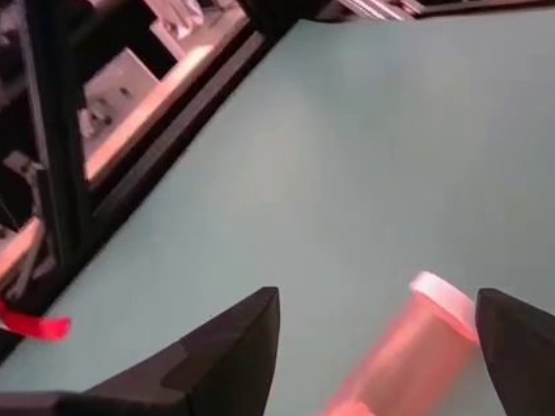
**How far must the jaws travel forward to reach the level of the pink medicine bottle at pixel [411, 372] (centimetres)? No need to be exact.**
1

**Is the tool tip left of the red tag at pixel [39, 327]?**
No.

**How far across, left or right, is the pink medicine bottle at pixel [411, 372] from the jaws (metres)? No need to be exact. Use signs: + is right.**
0.01

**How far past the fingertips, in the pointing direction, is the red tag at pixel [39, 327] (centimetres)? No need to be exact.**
12

